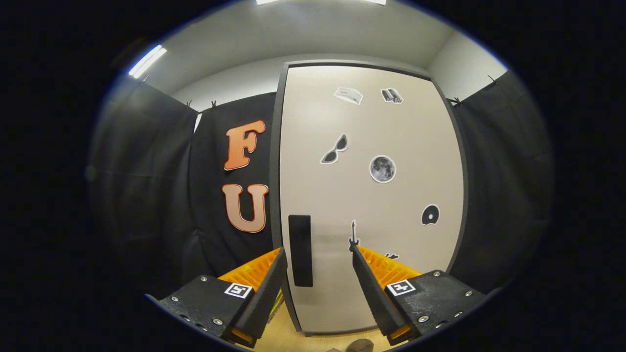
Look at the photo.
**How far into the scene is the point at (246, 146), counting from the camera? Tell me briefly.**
I'd estimate 82 centimetres.

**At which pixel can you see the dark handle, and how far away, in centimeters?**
(300, 250), 23 centimetres

